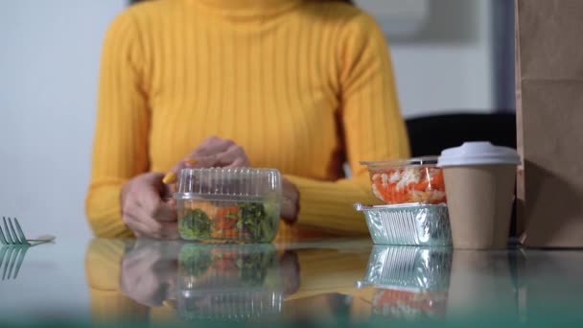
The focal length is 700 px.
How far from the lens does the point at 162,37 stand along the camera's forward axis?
1.38 m

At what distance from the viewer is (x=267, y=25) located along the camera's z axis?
55.2 inches

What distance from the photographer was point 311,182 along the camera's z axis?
113 centimetres

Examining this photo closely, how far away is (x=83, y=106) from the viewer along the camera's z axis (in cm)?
242

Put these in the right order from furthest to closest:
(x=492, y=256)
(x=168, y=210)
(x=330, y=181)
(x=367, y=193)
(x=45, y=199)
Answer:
(x=45, y=199) → (x=330, y=181) → (x=168, y=210) → (x=367, y=193) → (x=492, y=256)

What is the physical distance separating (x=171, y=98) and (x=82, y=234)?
122 cm

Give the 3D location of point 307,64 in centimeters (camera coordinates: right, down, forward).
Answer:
(3, -20, 138)

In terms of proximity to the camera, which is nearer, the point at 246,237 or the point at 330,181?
the point at 246,237

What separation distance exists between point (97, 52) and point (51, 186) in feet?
1.62

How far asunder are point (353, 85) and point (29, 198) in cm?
148

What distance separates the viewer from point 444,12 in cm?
249

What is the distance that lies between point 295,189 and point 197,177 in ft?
0.91

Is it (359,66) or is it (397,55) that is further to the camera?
(397,55)

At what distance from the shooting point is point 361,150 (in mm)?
1320

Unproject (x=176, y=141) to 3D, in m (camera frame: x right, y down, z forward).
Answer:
(-0.21, -0.04, 1.28)

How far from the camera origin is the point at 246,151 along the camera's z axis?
1320 millimetres

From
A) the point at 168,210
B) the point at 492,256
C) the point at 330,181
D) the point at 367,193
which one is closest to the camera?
the point at 492,256

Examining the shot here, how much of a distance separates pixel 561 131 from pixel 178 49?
0.88 m

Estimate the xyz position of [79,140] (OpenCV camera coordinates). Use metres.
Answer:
(-0.74, -0.08, 2.43)

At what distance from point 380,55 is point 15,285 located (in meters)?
1.04

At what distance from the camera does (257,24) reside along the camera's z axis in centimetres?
140

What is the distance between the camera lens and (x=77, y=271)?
1.67ft

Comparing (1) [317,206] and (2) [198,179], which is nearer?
(2) [198,179]
